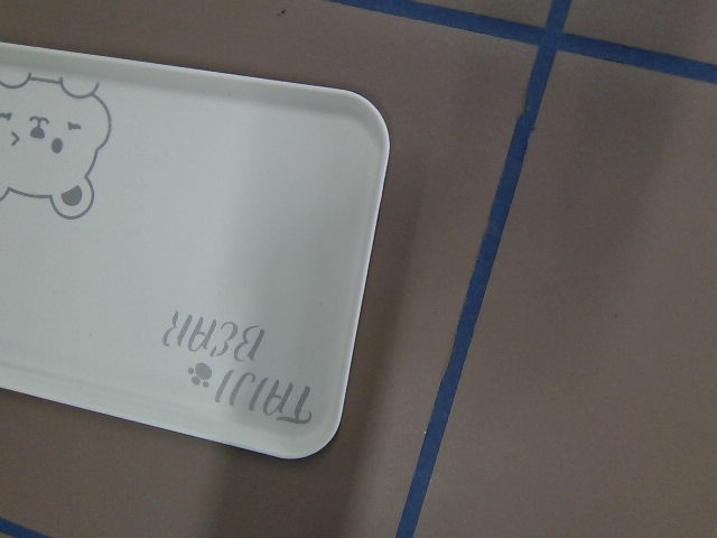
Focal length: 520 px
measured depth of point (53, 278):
343 mm
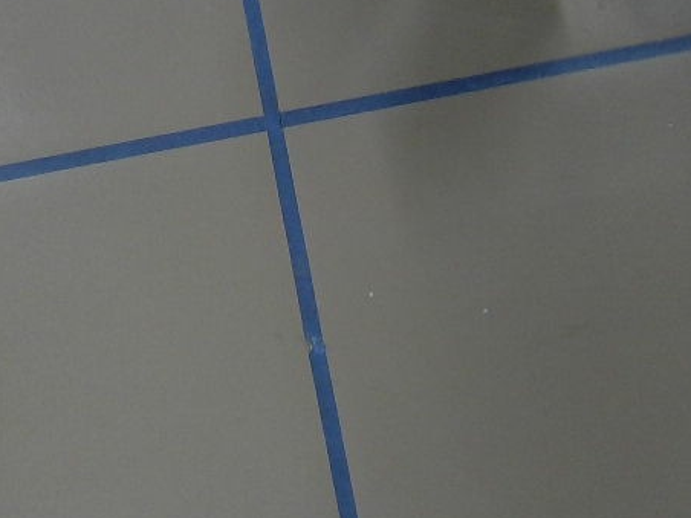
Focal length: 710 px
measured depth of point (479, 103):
431 mm
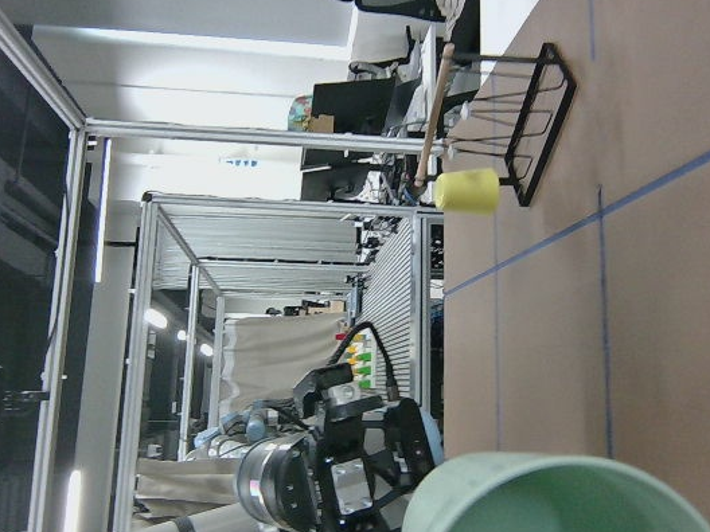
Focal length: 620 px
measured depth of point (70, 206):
1492 mm
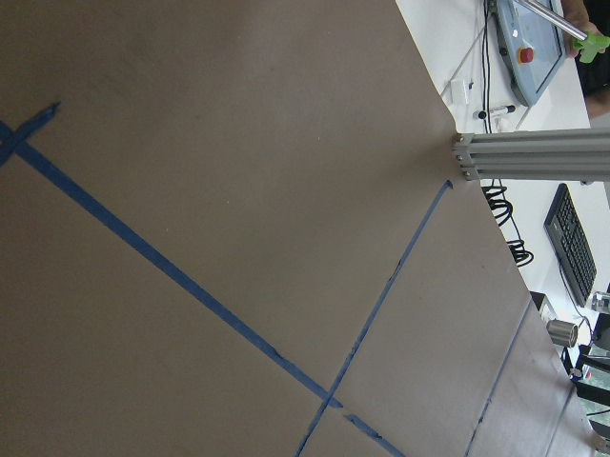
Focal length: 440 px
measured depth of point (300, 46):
440 mm
